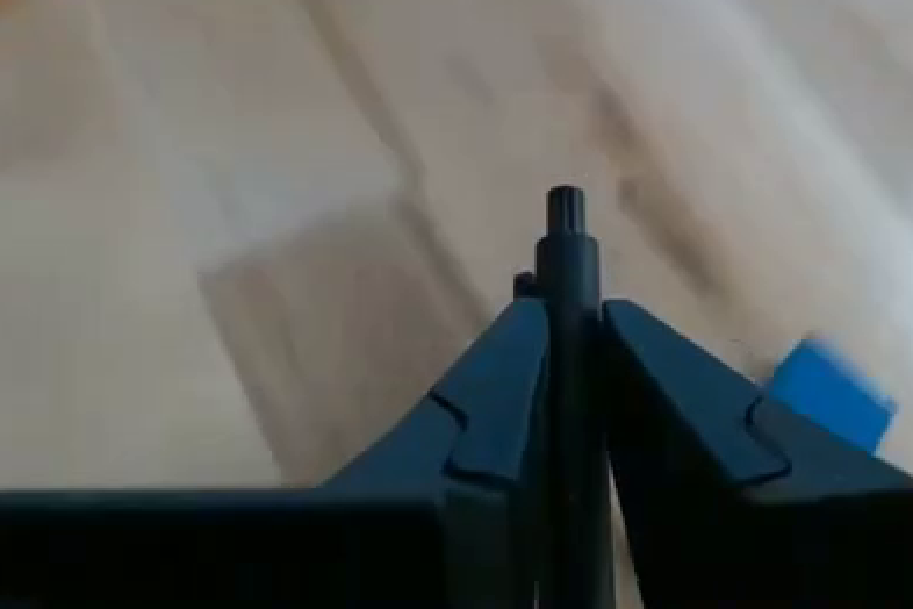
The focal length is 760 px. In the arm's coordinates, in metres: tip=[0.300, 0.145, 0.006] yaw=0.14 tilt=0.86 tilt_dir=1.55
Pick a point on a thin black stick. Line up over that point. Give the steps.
Thin black stick: pixel (565, 224)
Where the gripper would land: (551, 365)
Offset right in the image ≈ -0.002 m
Offset up in the image ≈ 0.016 m
Image right, in the arm's axes = (cos(yaw), sin(yaw)) = (cos(0.14), sin(0.14)) = (0.990, 0.140)
Image up, in the arm's axes = (-sin(yaw), cos(yaw)) = (-0.140, 0.990)
Move = offset right × image right + offset up × image up = -0.002 × (0.990, 0.140) + 0.016 × (-0.140, 0.990) = (-0.004, 0.016) m
Target = tip + move = (0.300, 0.145) + (-0.004, 0.016) = (0.296, 0.161) m
Distance to move = √((-0.004)² + 0.016²) = 0.016 m
Lined up before moving (within 0.02 m)? 0.016 < 0.02, so yes
